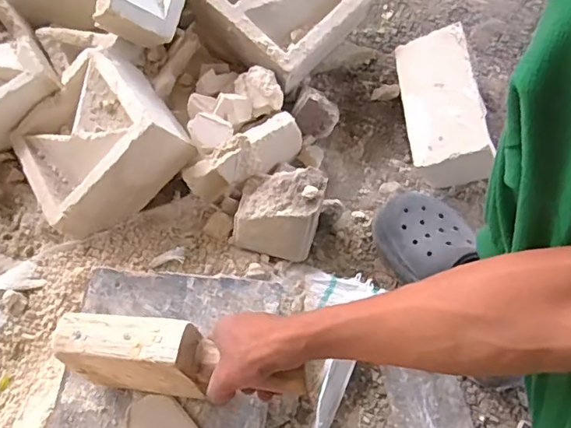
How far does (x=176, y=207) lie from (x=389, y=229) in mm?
308

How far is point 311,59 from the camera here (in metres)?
0.761

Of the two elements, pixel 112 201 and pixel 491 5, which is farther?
pixel 491 5

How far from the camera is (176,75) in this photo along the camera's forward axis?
2.630ft

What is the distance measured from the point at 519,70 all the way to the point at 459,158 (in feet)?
1.207

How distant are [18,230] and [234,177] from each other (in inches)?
12.70

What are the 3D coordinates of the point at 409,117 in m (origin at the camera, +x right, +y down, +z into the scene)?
(0.174, -0.136, 0.737)

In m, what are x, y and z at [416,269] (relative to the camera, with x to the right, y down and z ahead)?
(0.165, 0.070, 0.661)

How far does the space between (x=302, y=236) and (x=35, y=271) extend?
364 mm

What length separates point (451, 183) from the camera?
2.537 feet

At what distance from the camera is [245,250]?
28.38 inches

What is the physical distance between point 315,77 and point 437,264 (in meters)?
0.400

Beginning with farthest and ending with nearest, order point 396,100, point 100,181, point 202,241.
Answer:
point 396,100 → point 202,241 → point 100,181

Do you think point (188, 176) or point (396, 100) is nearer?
point (188, 176)

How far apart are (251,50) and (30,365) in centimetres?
51.8

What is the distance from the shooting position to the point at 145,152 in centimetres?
67.6

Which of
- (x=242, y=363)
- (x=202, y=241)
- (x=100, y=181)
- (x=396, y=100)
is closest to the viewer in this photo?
(x=242, y=363)

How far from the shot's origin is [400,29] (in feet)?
2.924

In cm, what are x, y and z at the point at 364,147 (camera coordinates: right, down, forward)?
(12.2, -10.4, 81.4)

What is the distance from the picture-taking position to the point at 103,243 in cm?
71.2

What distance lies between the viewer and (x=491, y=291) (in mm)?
356

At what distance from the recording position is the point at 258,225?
68.5cm

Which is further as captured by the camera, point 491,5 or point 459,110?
point 491,5
